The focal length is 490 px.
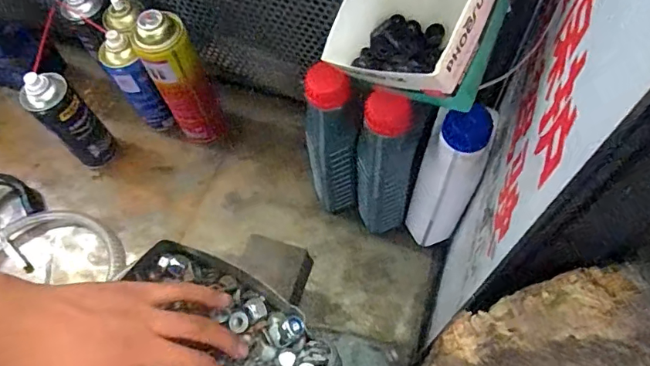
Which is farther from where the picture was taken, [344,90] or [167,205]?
[167,205]

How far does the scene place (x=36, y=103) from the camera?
2.106 ft

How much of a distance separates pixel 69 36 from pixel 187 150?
0.831 feet

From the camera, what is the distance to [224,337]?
36.9 centimetres

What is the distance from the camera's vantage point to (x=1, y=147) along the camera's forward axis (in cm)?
79.7

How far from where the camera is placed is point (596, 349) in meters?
0.24

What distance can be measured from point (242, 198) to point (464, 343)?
0.49 m

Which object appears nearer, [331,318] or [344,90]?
[344,90]

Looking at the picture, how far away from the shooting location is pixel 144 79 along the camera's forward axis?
2.247ft

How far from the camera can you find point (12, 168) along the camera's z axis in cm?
75.8

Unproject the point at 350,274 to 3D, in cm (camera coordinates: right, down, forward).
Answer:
(3.6, 12.8, 67.6)

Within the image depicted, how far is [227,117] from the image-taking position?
2.606ft

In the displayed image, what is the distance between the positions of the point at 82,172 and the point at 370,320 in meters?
0.50

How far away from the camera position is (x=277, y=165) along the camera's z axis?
2.504 ft

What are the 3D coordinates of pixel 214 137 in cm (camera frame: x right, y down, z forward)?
(-18.1, -7.4, 79.3)

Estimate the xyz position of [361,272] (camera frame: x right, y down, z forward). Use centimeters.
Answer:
(5.1, 12.5, 67.9)

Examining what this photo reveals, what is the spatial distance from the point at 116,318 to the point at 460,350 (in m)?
0.24

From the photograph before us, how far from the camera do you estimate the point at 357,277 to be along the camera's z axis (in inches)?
26.58

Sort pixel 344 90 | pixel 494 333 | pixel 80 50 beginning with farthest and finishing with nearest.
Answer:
pixel 80 50, pixel 344 90, pixel 494 333

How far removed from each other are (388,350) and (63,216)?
0.51 metres

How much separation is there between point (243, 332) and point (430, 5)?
31.1 cm

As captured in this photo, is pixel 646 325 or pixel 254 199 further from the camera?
pixel 254 199

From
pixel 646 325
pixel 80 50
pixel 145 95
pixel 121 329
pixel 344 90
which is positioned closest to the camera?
pixel 646 325
